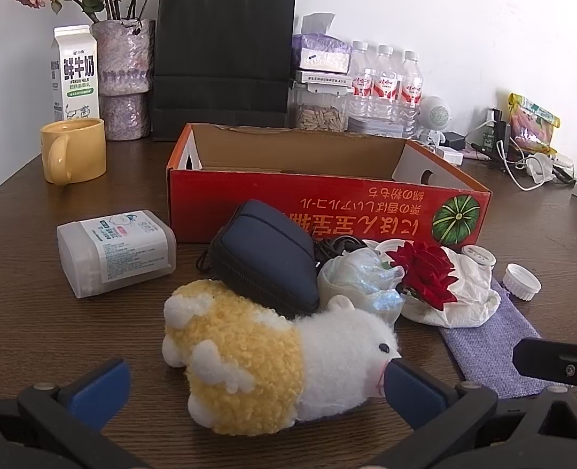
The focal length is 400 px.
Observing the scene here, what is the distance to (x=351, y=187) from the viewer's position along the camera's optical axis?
36.0 centimetres

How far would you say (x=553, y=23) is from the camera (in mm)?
845

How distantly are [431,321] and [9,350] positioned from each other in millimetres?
302

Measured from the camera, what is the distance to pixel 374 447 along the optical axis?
0.618 ft

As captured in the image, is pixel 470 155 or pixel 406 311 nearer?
pixel 406 311

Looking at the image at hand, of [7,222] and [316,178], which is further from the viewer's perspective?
[7,222]

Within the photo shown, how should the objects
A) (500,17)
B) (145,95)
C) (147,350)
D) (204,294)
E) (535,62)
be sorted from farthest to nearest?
(535,62) → (500,17) → (145,95) → (147,350) → (204,294)

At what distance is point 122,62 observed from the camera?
2.110 feet

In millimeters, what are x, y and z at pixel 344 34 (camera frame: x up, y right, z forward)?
(445, 130, 805)

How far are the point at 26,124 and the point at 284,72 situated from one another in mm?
591

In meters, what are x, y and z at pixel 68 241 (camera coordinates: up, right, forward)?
(-0.003, -0.160, 0.261)

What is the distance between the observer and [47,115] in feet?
2.48

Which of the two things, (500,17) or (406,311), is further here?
(500,17)

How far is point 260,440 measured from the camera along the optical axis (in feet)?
0.61

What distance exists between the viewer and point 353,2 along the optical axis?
775 millimetres

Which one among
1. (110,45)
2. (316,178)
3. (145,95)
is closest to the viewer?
(316,178)

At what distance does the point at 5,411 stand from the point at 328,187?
1.034 ft

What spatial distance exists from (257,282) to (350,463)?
109 millimetres

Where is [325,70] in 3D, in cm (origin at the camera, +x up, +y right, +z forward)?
(30.7, 7.2, 70.4)

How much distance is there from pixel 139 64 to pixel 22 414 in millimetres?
727

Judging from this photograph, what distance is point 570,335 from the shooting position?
29.2 cm

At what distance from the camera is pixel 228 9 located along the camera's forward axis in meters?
0.65

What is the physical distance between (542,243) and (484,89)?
23.74 inches
